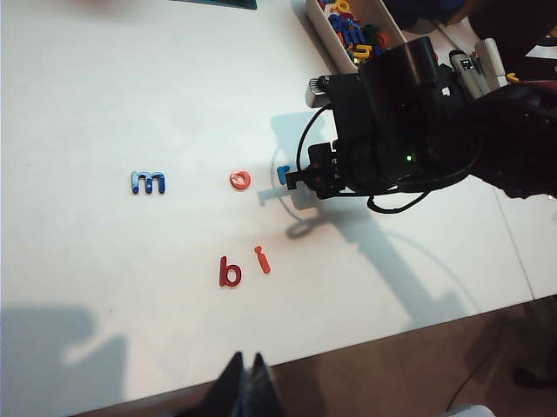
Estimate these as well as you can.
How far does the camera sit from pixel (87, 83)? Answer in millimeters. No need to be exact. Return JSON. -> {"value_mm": 449}
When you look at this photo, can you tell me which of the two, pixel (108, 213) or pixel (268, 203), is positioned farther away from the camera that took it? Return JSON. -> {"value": "pixel (268, 203)"}
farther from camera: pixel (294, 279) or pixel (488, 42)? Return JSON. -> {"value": "pixel (488, 42)"}
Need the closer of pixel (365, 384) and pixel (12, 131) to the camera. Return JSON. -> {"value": "pixel (12, 131)"}
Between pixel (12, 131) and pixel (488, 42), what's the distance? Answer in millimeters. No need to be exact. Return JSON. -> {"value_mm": 693}
